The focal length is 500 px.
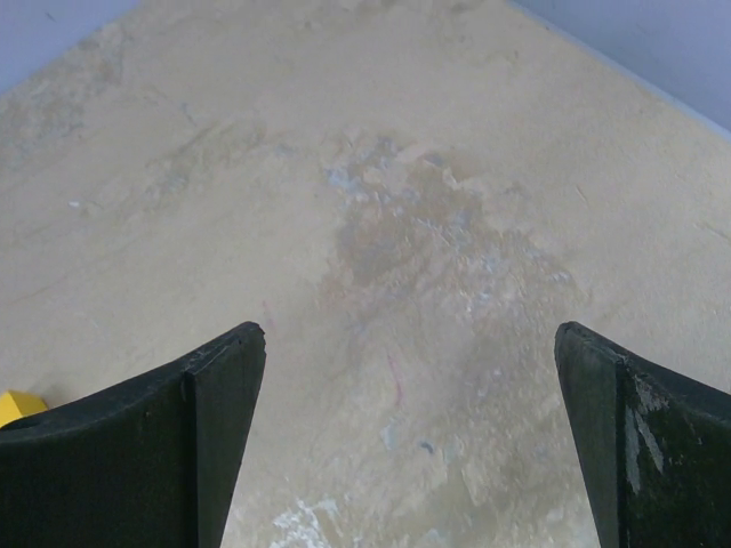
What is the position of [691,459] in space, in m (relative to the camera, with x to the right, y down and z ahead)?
(0.051, 0.029, 0.072)

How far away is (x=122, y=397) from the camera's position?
3.66 inches

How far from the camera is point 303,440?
22.3 cm

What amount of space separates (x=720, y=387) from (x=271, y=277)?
0.211 meters

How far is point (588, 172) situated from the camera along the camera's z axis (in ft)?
0.787

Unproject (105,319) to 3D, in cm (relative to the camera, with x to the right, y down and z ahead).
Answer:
(-13.9, 2.4, 28.0)

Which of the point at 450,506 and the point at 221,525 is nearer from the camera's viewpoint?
the point at 221,525

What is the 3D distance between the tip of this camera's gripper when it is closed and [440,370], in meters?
0.077

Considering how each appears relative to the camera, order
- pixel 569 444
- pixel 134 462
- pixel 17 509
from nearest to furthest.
pixel 17 509
pixel 134 462
pixel 569 444

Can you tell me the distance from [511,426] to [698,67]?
0.214m

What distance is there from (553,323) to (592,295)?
0.88 inches

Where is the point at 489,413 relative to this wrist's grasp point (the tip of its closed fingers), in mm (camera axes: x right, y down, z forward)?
(39, 42, 57)

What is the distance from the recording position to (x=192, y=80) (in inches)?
13.62

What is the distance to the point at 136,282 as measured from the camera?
0.285m

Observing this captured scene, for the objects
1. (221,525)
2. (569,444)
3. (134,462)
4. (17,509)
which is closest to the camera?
(17,509)

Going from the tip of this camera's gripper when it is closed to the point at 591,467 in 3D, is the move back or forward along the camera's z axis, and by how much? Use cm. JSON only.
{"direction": "back", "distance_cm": 3.3}

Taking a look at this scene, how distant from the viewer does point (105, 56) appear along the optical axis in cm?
38.2

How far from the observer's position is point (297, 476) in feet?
0.711

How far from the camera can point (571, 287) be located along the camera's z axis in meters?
0.219

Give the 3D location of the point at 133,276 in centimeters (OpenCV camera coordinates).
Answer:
(-12.8, 0.2, 28.8)

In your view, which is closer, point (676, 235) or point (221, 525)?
point (221, 525)

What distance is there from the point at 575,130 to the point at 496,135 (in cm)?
4.1

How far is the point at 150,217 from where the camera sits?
0.994ft

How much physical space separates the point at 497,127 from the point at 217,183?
164mm

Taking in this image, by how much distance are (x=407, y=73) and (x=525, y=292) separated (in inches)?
6.21

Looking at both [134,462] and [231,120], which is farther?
[231,120]

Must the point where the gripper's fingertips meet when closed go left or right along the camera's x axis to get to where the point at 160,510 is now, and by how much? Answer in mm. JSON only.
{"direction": "left", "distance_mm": 50}
